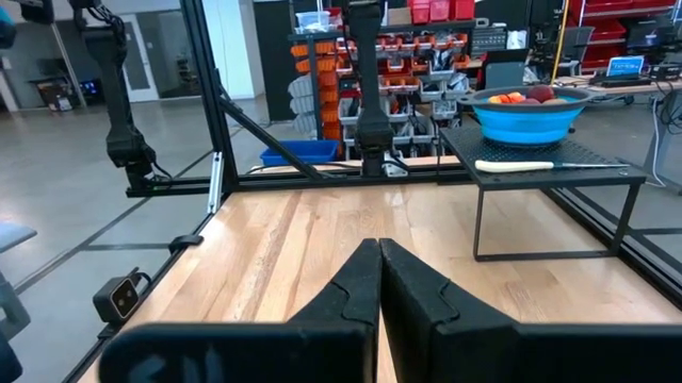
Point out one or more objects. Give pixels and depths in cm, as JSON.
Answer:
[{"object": "pale yellow knife", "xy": [544, 165], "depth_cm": 50.3}, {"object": "blue bowl", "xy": [529, 115], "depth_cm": 55.5}]

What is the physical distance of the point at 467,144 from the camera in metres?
0.645

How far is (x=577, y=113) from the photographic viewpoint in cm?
56.3

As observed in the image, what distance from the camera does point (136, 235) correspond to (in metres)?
2.398

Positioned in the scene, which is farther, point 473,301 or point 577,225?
point 577,225

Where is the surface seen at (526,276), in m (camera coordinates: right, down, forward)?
(0.270, 0.121, 0.499)

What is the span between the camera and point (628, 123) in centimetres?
375.4

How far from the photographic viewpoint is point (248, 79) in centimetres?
515.0

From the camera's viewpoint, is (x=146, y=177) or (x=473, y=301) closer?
(x=473, y=301)

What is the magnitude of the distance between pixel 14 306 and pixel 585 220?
149.2 centimetres

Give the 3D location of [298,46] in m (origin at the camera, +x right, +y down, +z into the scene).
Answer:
(-0.345, -1.166, 2.707)

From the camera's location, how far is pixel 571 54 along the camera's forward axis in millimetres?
3562

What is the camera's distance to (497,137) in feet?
2.013

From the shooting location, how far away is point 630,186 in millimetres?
478

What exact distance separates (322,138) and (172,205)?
4.474 ft

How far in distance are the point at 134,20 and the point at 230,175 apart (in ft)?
17.558

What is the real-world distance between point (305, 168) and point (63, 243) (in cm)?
242.9

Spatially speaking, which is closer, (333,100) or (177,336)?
(177,336)
